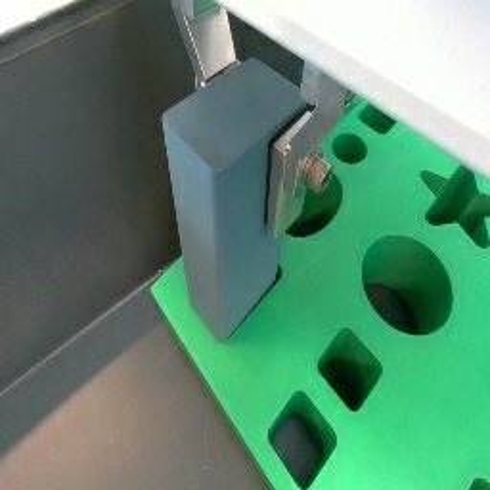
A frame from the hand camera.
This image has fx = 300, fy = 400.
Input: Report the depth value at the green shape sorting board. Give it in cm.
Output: 17.4 centimeters.
